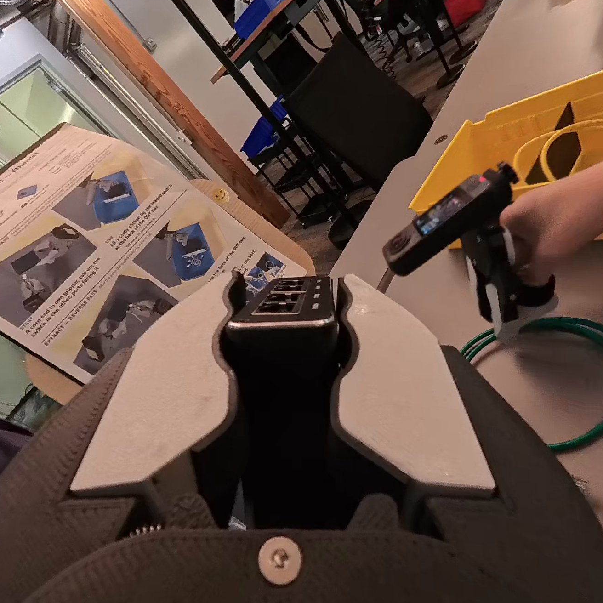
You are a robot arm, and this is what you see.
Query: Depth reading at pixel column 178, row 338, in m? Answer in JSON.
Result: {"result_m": 0.095}
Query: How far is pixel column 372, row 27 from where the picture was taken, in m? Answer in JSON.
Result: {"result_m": 4.276}
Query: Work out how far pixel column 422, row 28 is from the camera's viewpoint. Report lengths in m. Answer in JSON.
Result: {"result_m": 4.167}
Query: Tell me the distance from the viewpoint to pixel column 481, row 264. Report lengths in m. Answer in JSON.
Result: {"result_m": 0.361}
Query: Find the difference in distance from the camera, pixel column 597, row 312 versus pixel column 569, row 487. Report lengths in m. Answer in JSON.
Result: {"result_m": 0.327}
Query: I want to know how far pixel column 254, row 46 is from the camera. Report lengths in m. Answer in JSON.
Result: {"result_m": 2.273}
